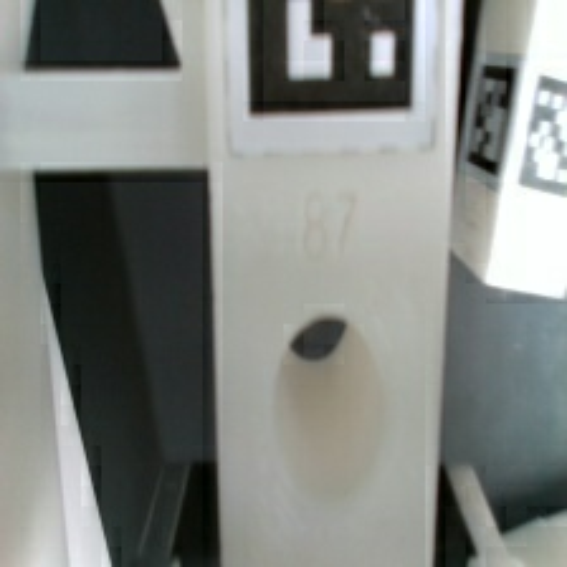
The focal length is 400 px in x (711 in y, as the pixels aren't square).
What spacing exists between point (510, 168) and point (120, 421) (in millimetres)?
161

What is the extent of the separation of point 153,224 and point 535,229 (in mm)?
138

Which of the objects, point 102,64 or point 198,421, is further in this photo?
point 198,421

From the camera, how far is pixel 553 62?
4.85 inches

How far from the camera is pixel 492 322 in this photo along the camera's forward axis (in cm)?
17.2

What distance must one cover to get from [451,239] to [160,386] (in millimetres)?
125

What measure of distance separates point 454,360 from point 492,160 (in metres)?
0.058

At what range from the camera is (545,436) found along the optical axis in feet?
0.596

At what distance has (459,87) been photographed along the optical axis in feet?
0.505

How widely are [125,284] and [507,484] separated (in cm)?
17.7

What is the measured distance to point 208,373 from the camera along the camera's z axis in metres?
0.172

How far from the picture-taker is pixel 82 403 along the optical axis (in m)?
0.173

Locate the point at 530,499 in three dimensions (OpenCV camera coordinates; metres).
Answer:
(0.113, 0.058, 0.187)

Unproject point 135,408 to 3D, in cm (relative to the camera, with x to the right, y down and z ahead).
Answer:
(-6.6, 3.2, 17.4)

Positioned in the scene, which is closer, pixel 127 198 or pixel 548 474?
pixel 127 198

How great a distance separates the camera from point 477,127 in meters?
0.146

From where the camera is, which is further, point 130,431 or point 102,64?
point 130,431

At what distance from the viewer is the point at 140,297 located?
165 mm

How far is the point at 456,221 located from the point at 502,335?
0.137 feet

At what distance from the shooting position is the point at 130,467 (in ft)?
0.586

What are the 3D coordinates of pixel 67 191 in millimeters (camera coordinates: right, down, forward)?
(-86, -19, 156)
